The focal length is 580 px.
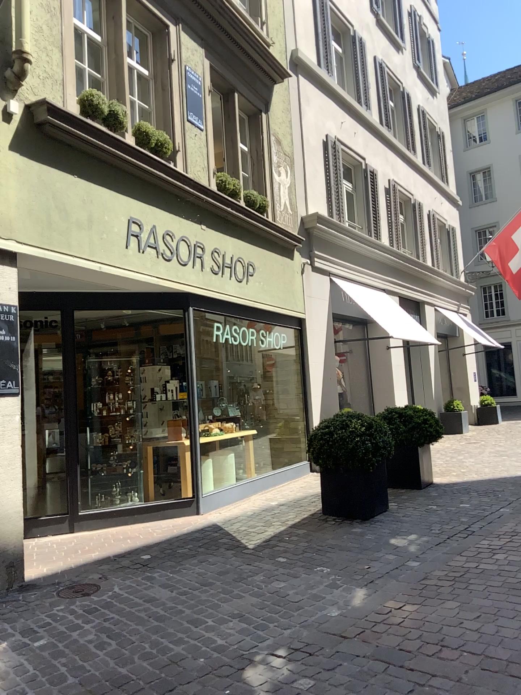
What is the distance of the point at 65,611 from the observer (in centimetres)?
353

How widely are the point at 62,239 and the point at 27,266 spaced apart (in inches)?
13.9

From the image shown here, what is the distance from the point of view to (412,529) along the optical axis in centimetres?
498

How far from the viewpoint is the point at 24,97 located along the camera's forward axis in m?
4.64

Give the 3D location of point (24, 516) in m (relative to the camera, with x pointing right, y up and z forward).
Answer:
(-1.84, -1.32, 4.50)

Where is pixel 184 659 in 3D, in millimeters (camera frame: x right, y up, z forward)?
(-387, -1579, 2906)

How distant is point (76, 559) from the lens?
14.8 feet

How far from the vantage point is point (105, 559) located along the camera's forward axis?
14.9 ft

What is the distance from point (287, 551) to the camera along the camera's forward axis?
4586 mm

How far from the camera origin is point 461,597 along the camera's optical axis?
3.39m

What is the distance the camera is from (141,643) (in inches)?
122

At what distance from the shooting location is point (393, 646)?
2.84 metres

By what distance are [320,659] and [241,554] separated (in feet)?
5.98

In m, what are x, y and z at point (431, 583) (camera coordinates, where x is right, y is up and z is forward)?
(1.07, -1.50, 3.65)
